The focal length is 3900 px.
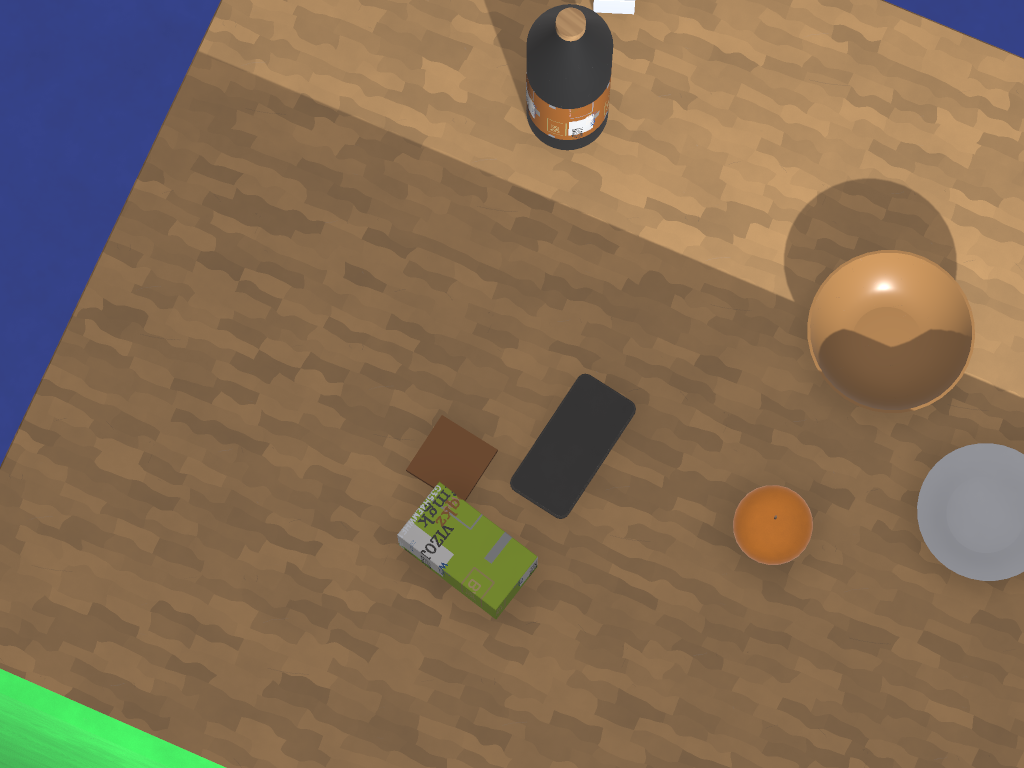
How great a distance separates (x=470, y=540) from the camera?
401.0 cm

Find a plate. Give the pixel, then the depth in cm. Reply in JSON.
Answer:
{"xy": [976, 511], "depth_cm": 407.6}

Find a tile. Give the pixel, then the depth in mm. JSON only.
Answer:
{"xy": [452, 458], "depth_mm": 4084}

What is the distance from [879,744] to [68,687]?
33.11 inches

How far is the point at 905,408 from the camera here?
405.6 centimetres

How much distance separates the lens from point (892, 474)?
13.414 feet

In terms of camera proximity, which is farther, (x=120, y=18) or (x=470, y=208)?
(x=120, y=18)

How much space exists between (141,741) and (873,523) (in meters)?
0.927

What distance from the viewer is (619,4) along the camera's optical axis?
4166 mm

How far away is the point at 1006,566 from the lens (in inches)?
159.55

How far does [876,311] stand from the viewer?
4122mm

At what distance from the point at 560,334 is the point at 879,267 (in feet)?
1.126

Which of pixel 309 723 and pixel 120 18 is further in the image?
pixel 120 18

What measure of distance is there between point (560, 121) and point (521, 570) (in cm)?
47.0

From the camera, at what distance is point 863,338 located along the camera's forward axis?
411.6cm

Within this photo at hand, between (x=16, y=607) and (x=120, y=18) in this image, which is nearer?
(x=16, y=607)

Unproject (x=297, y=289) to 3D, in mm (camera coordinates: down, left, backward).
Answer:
(-100, 227, -4133)

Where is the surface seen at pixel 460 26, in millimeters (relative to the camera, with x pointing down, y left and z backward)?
(-384, 55, -4195)

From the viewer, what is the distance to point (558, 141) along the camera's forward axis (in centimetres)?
413.6
